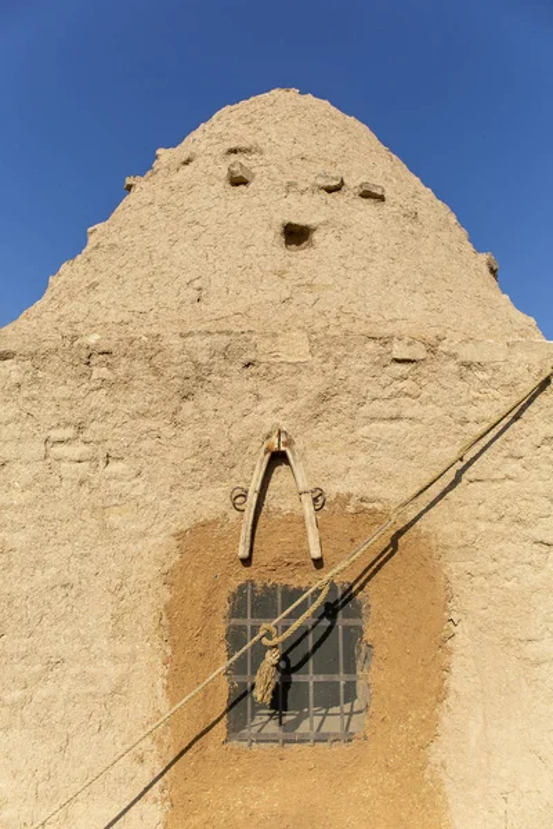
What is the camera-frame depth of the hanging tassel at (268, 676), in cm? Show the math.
Opposite edges: (276, 647), (259, 703)
Actual size parallel to the image plane ≈ 28.1 cm
Size in pixels = √((276 - 259)² + (703 - 647)²) = 59 px
Focal length ≈ 690 px
Distance = focal length × actual size / size in pixels = 690 × 28.1 / 59 = 328.6 cm
